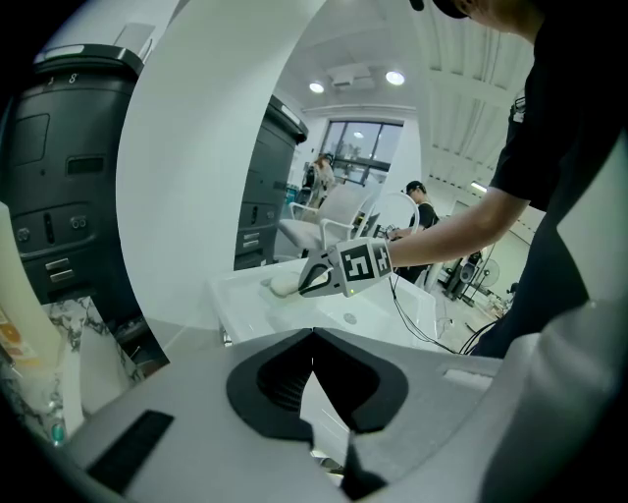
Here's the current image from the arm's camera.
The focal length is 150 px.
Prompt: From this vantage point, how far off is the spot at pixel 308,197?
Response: It's about 225.4 cm away.

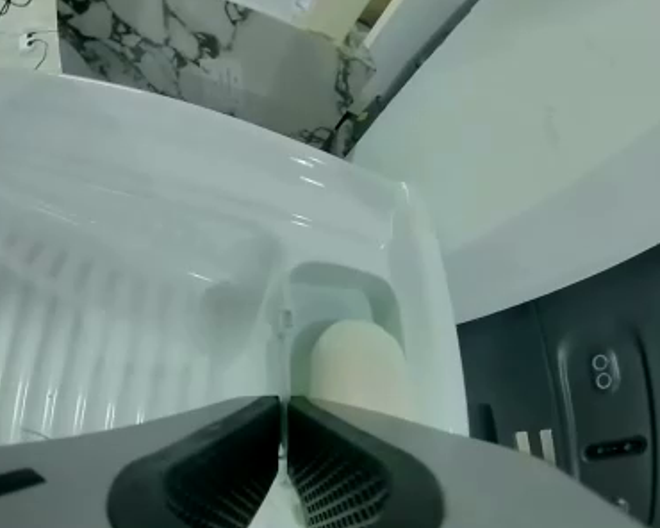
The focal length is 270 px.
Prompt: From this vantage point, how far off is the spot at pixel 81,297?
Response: It's about 10.8 cm away.

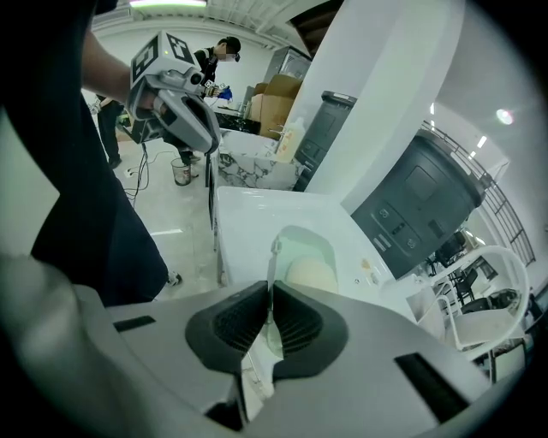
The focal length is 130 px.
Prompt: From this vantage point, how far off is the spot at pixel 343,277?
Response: It's about 33.8 cm away.

